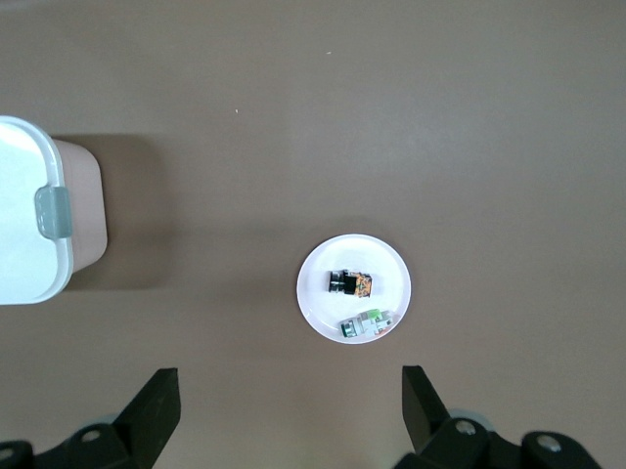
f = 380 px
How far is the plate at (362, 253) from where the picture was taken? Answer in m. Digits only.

0.616

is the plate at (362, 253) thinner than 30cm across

yes

